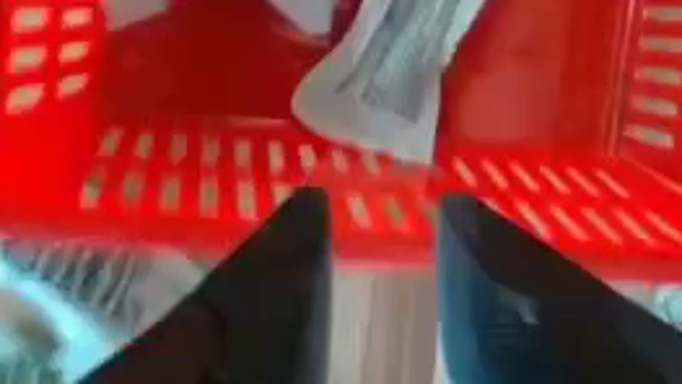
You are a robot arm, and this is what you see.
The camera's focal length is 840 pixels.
The point at column 434, row 162 or the point at column 442, row 377: which one is farther away from the camera? The point at column 442, row 377
what is distance between the point at column 167, row 369 and the point at column 442, row 377
Round it. 16 cm
Less than 10 cm between the lens and the point at column 76, row 221? Yes or no? No
Give me the depth of the point at column 517, row 22. Round it. 20 cm
